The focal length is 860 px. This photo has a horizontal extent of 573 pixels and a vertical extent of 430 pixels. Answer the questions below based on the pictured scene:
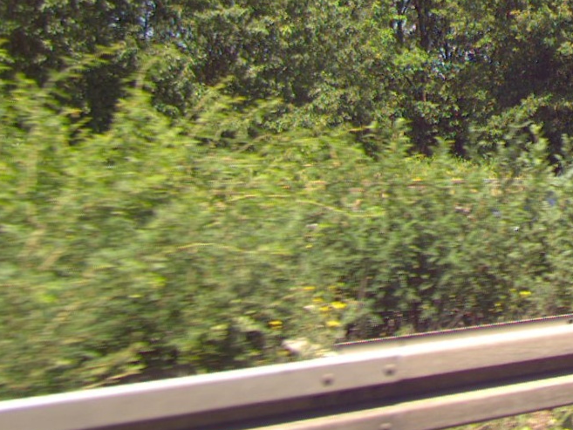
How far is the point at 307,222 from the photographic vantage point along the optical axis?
4168mm

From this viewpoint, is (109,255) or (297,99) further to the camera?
(297,99)

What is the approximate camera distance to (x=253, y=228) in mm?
3174

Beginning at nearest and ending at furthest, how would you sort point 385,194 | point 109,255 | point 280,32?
point 109,255
point 385,194
point 280,32

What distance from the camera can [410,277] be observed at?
4317 millimetres

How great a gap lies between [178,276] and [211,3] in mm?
29732

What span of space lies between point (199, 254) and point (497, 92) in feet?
130

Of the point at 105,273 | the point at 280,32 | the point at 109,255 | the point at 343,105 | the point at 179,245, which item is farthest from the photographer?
the point at 343,105

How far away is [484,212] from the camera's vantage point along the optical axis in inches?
164

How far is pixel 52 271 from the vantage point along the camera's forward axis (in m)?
3.17

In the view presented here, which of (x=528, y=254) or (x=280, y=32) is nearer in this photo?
(x=528, y=254)

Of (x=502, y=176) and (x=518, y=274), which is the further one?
(x=502, y=176)

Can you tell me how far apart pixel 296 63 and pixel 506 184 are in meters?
30.6

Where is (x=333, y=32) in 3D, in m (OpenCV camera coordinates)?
(1.71, -6.47, 31.88)

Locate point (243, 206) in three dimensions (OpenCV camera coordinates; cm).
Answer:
(-15, -4, 344)

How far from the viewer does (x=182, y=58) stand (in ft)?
90.1

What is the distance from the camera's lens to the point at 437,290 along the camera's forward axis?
162 inches

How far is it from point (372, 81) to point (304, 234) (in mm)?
34631

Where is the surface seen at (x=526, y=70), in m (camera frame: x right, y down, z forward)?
(11.80, -6.83, 41.15)

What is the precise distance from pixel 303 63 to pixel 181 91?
5791 millimetres

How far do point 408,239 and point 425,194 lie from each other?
30 cm

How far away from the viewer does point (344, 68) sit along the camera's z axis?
36.5 meters

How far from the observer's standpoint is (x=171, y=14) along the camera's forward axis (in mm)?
29569
